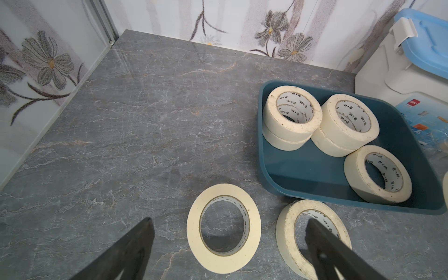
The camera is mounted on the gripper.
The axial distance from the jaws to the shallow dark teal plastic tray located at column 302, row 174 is 20.4 cm.
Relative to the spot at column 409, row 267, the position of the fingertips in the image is higher.
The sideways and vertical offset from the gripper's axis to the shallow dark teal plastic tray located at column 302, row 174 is 16.0 cm right and 12.8 cm down.
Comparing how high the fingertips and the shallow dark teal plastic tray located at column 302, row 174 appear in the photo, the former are lower.
